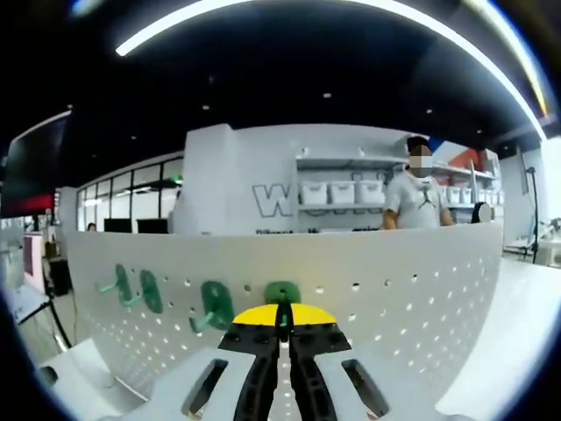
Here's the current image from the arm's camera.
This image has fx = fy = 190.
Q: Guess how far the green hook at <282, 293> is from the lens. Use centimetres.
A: about 12.1cm
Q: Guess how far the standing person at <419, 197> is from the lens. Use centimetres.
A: about 95.7cm
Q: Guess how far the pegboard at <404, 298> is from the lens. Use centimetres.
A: about 11.4cm
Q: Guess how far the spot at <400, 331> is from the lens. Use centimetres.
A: about 11.4cm
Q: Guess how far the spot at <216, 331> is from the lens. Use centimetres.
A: about 12.8cm
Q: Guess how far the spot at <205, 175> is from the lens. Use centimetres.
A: about 248.2cm
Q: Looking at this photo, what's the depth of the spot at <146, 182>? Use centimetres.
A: about 328.2cm
